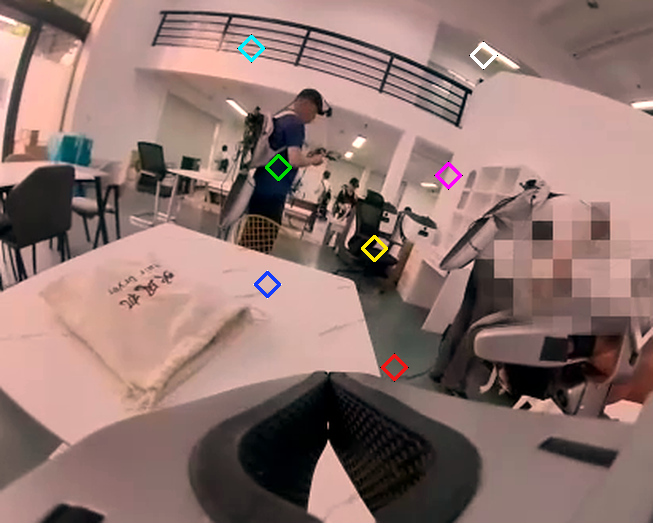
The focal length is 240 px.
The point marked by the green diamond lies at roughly 1.65 m from the camera.
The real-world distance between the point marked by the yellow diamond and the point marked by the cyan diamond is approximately 4.24 m.
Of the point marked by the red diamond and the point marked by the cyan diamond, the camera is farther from the point marked by the cyan diamond.
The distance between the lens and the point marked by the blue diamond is 0.62 m.
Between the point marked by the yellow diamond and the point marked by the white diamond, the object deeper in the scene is the point marked by the white diamond.
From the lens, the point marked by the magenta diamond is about 3.79 m away.
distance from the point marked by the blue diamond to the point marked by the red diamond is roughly 1.45 m
